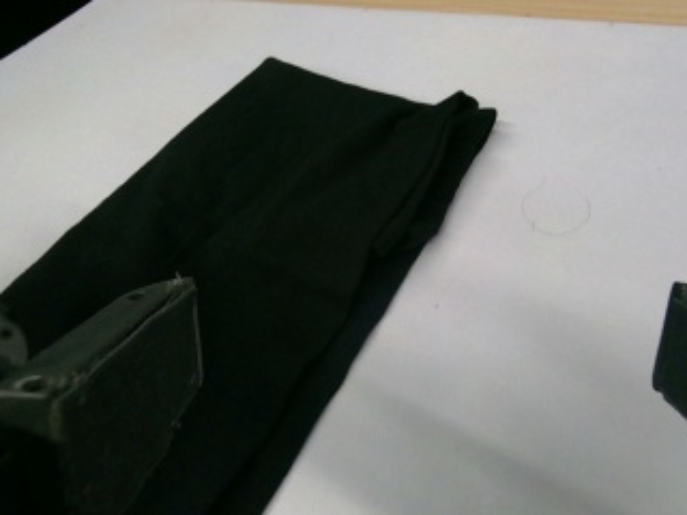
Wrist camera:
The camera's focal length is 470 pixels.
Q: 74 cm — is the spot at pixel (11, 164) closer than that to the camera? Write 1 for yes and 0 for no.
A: 1
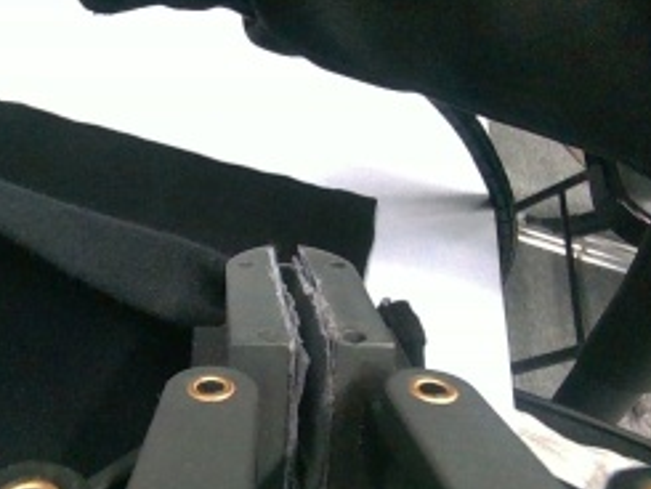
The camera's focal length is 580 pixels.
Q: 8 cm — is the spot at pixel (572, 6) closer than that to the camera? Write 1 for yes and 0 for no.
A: 0
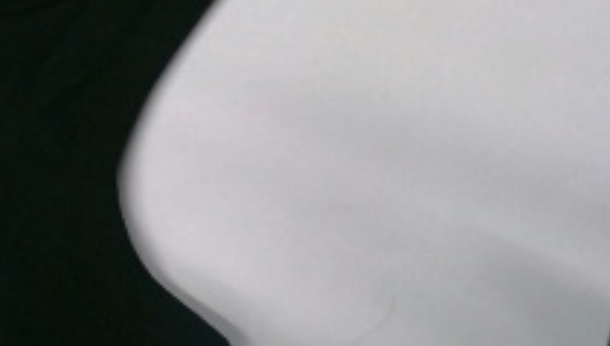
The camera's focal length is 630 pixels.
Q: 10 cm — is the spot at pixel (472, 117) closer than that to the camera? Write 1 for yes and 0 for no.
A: 0
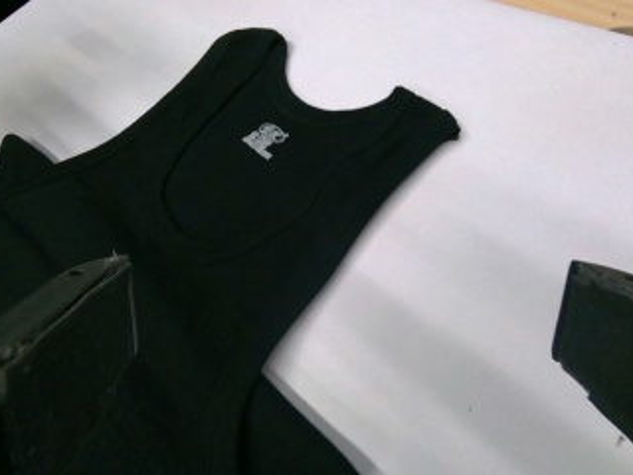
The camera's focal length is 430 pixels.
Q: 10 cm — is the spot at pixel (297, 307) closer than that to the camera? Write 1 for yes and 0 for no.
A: 0
